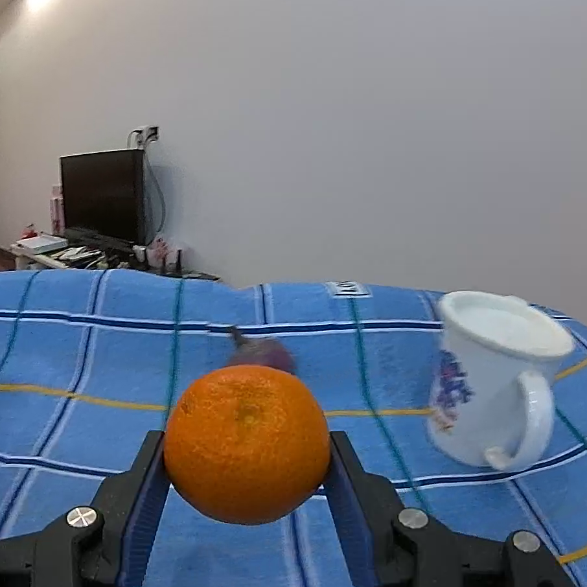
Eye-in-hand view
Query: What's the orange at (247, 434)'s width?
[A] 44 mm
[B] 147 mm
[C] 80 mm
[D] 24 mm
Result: A
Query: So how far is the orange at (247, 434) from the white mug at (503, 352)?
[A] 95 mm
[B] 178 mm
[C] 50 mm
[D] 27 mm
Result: B
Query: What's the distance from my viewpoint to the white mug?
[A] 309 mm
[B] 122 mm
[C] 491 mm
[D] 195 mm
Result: D
